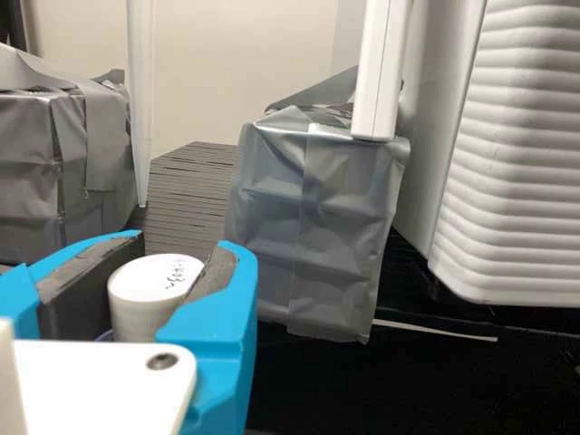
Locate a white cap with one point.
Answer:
(155, 282)

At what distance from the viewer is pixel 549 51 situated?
155 mm

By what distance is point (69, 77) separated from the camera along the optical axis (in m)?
0.300

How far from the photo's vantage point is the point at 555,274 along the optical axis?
0.608ft

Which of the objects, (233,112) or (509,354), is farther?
(233,112)

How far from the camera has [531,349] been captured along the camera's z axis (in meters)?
0.256

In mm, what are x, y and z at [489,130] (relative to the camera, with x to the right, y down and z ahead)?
(87, -38, 175)

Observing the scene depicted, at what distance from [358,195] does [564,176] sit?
0.088 metres

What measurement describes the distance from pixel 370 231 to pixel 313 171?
4.4cm

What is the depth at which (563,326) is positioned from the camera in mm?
254

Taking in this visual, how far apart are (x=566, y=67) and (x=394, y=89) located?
6.5 cm

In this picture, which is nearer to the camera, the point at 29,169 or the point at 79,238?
the point at 29,169

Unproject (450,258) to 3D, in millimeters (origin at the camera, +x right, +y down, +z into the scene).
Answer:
(81, 20, 200)

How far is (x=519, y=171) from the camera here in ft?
0.559

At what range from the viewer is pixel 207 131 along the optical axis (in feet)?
2.875

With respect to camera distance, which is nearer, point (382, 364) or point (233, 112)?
point (382, 364)

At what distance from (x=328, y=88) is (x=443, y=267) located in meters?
0.130

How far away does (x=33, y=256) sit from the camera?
0.269 metres
